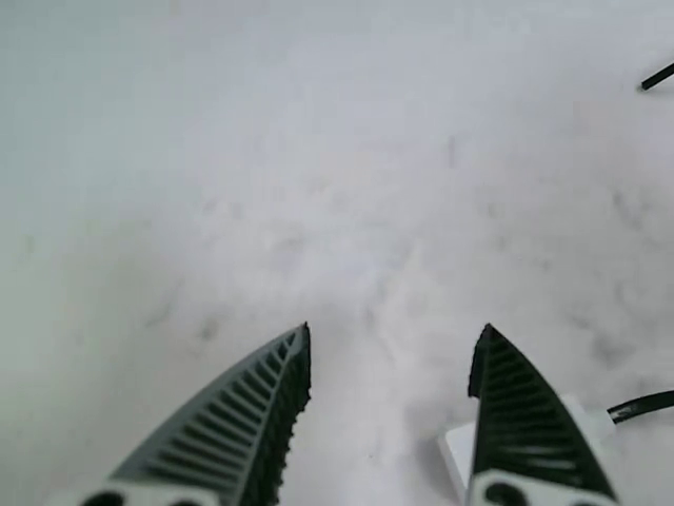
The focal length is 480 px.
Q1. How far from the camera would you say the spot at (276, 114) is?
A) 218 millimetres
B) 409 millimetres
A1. A

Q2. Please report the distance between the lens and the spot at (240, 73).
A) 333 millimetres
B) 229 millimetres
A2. B

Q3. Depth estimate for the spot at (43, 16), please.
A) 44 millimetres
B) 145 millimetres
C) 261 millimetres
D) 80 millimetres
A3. C

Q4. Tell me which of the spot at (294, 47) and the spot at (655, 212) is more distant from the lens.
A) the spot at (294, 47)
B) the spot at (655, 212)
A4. A

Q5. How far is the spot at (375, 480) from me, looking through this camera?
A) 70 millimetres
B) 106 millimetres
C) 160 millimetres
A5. C

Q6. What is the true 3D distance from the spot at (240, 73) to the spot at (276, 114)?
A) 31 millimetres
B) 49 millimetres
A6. A

